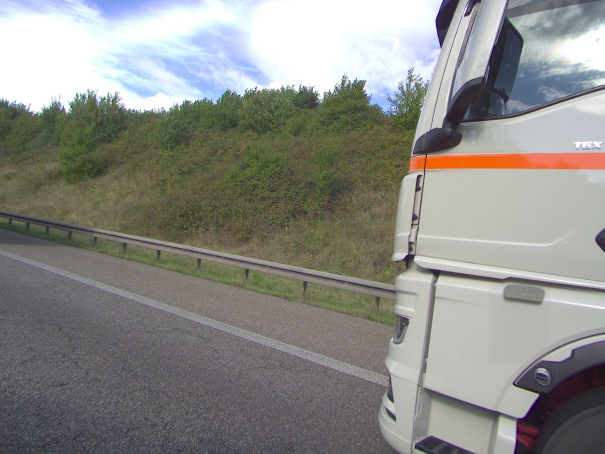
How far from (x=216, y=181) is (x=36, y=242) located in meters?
9.05

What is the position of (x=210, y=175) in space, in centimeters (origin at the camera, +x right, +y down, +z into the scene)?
(-527, -281, 2160)

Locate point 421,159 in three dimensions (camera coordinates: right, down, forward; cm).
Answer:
(75, -41, 234)

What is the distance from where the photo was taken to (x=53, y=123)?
5450cm

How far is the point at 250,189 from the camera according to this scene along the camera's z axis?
59.7ft

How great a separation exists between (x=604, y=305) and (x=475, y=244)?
0.64 m

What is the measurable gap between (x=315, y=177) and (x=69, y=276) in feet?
34.8

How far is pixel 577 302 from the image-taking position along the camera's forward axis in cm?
177

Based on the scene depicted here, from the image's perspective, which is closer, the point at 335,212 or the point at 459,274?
the point at 459,274

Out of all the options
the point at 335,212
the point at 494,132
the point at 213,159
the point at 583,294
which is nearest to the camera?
the point at 583,294

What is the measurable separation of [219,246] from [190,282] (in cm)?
678

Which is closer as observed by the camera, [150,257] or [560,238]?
[560,238]

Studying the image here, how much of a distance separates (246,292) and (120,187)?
21721 millimetres

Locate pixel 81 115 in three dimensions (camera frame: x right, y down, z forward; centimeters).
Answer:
(-2475, -1196, 4304)

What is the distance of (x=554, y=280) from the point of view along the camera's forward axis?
72.2 inches

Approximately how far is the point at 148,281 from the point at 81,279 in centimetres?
133

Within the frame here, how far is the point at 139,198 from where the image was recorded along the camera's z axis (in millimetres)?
24350

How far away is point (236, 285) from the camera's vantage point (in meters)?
10.2

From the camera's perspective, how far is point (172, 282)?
901 cm

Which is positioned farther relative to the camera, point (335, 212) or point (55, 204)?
point (55, 204)

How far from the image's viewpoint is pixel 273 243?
1547 cm

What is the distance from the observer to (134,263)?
11.8 m

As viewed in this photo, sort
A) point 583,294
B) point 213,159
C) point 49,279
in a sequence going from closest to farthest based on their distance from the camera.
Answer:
point 583,294 → point 49,279 → point 213,159
